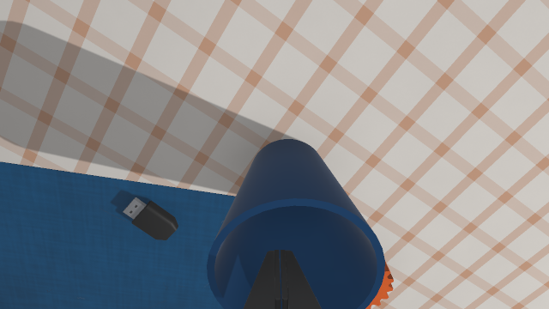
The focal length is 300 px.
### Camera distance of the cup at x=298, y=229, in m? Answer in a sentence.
The cup at x=298, y=229 sits about 0.183m away.

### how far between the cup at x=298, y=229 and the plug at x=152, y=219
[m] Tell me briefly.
0.100m or so.

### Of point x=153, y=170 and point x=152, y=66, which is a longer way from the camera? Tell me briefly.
Point x=153, y=170, by depth.

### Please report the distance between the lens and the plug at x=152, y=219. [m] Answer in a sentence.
The depth is 0.205m.

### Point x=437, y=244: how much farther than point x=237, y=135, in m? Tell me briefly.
Around 0.033m, I think.

